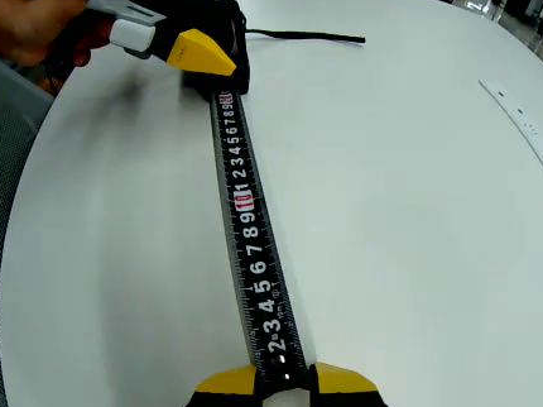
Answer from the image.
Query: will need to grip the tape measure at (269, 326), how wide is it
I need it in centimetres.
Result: 2.2 cm
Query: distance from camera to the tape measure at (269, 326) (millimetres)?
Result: 113 mm
